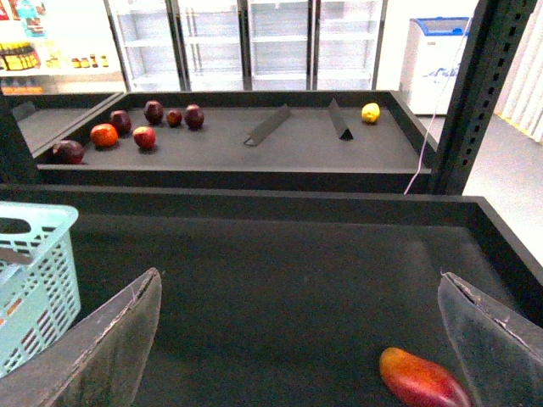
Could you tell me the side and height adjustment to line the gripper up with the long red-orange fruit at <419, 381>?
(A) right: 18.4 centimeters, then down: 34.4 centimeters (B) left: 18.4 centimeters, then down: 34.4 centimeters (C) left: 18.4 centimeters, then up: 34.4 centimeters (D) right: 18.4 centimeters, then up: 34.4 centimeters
(A)
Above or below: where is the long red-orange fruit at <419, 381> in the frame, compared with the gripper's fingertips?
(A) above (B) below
(B)
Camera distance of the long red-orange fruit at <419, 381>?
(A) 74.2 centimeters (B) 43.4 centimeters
(B)
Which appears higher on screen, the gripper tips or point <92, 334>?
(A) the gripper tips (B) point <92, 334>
(A)
